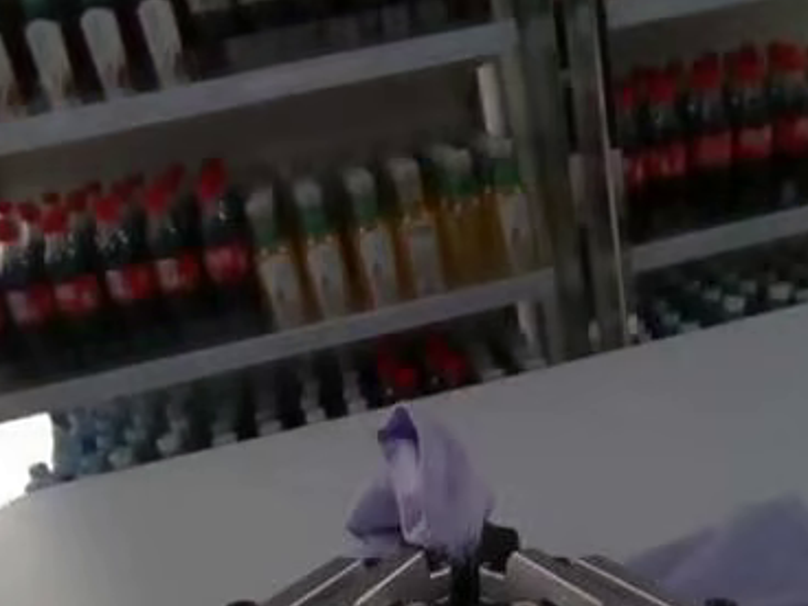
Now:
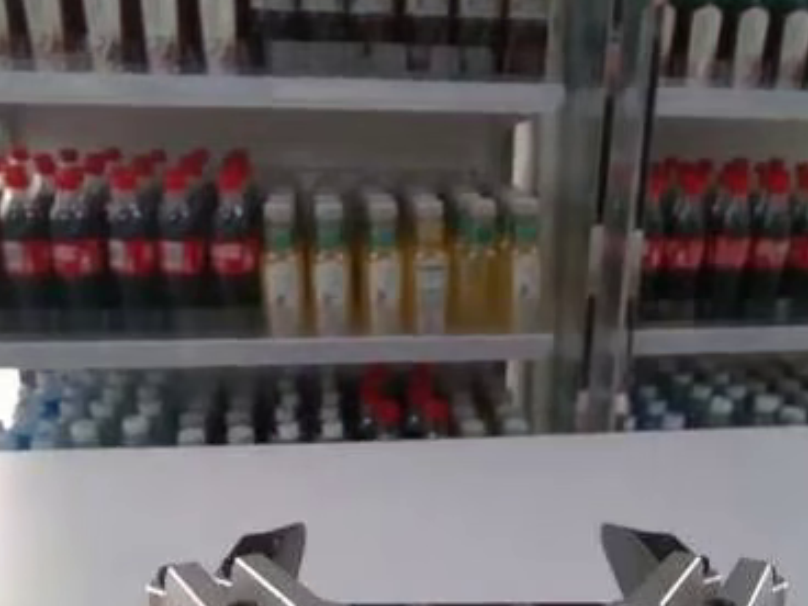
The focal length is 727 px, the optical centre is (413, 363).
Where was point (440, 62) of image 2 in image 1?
[391, 23]
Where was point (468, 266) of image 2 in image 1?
[456, 221]
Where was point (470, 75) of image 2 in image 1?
[423, 30]
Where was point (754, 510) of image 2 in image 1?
[767, 396]
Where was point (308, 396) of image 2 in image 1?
[328, 379]
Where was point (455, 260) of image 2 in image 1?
[441, 217]
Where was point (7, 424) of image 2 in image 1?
[50, 467]
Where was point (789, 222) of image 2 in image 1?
[767, 107]
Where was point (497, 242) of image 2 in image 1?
[479, 191]
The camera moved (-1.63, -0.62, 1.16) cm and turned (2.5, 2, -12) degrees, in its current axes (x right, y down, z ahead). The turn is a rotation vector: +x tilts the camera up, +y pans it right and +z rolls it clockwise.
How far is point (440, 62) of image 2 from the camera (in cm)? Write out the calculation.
Match in image 1: (391, 23)
Lens distortion: small
Corrected for the turn = (391, 23) rotated by (-2.5, -2, 12) degrees = (433, 61)
Shift in x = 433 - 440 = -7 px, too small to triangulate
Depth by eye: about 102.1 cm
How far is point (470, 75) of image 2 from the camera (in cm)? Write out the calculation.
Match in image 1: (423, 30)
Lens distortion: small
Corrected for the turn = (423, 30) rotated by (-2.5, -2, 12) degrees = (462, 74)
Shift in x = 462 - 470 = -8 px, too small to triangulate
Depth by eye: about 103.4 cm
